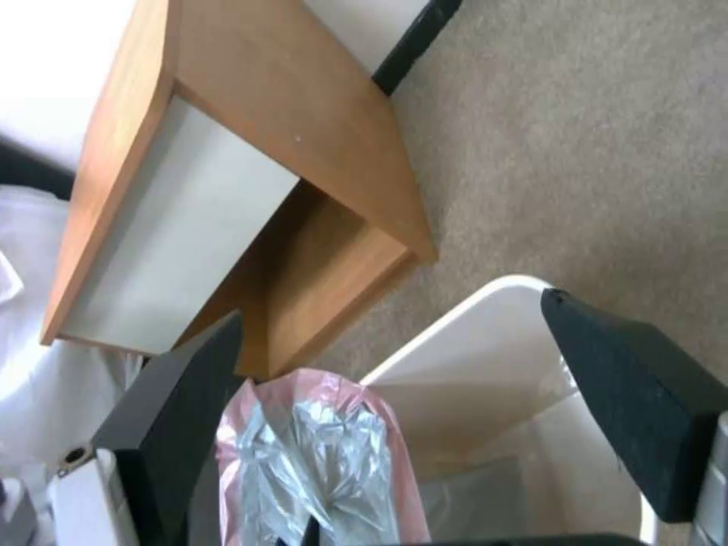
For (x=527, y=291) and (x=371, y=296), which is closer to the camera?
(x=527, y=291)

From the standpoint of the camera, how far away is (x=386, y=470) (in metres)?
0.25

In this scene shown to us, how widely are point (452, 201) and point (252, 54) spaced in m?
0.35

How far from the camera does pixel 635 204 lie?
443mm

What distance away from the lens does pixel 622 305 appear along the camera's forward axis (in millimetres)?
431

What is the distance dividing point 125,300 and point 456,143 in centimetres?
53.8

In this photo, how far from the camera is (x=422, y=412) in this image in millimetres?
357

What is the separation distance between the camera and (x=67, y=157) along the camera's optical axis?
69.4cm

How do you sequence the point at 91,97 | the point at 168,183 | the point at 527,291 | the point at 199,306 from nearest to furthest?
the point at 527,291 → the point at 168,183 → the point at 199,306 → the point at 91,97

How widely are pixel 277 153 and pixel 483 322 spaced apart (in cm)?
25.2

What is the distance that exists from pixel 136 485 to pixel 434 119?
0.68 metres

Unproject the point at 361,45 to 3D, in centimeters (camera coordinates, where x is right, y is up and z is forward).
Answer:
(-0.8, 33.1, 70.3)

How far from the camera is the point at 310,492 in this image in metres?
0.28

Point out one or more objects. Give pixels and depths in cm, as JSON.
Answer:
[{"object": "bag", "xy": [327, 440], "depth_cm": 29.1}]

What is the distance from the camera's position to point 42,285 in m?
0.58

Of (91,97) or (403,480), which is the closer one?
(403,480)

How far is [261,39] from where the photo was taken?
0.46 metres

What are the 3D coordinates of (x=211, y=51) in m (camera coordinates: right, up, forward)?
(-0.156, 0.170, 0.368)
